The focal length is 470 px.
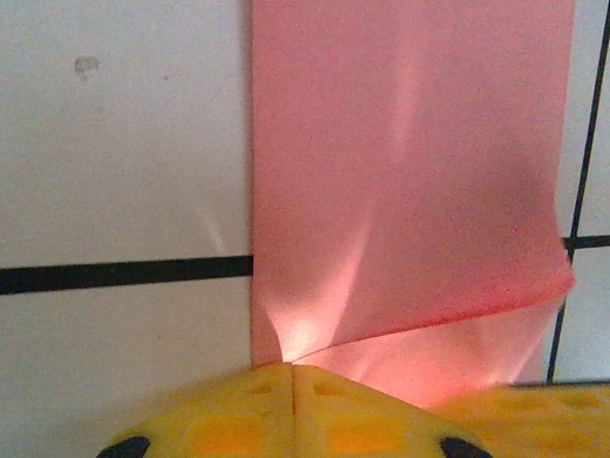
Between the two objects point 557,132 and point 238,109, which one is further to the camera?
point 557,132

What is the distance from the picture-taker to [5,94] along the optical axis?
6.0cm

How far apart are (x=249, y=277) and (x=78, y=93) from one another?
4.2cm

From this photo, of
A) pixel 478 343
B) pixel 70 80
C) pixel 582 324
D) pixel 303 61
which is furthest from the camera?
pixel 582 324

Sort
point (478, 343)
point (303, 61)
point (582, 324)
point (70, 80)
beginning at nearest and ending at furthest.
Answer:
point (70, 80) < point (303, 61) < point (478, 343) < point (582, 324)

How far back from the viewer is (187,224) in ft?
0.254

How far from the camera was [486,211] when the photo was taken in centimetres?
12.1

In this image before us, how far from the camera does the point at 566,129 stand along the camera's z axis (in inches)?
5.32

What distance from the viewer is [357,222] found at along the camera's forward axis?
9.8 centimetres

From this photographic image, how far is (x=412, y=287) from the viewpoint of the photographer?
11.1cm

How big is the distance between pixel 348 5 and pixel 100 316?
71mm

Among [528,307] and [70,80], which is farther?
[528,307]

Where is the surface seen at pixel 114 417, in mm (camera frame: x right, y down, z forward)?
(-32, 32, 76)

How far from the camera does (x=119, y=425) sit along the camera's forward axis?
0.253 feet

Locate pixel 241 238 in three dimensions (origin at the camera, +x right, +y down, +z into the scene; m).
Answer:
(-0.012, 0.002, 0.084)

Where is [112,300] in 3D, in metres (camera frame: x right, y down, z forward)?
(-0.031, 0.011, 0.073)

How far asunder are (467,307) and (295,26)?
83 mm

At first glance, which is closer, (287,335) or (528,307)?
(287,335)

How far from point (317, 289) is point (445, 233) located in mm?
38

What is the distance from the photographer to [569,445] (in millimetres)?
85

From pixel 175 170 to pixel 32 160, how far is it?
0.068 ft

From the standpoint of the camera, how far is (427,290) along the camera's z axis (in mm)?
114

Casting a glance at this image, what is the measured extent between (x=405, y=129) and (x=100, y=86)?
0.062 metres
